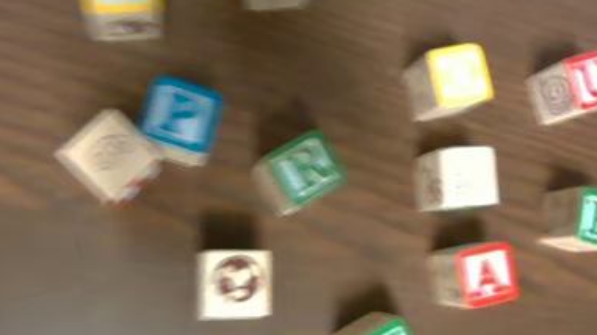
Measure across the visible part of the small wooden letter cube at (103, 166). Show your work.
Physical size ≈ 3.3 cm
Opposite edges: (85, 185), (138, 132)
Size in the image = sqrt((138 - 85)^2 + (185 - 132)^2) = 75 px
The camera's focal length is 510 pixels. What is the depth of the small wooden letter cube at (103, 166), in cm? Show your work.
Depth = focal length * physical size / size in the image = 510 * 3.3 / 75 = 22.4 cm
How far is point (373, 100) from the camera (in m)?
0.282
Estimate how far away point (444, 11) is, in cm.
29.4
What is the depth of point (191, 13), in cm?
26.3
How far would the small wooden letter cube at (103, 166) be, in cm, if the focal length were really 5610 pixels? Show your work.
Depth = focal length * physical size / size in the image = 5610 * 3.3 / 75 = 246.8 cm
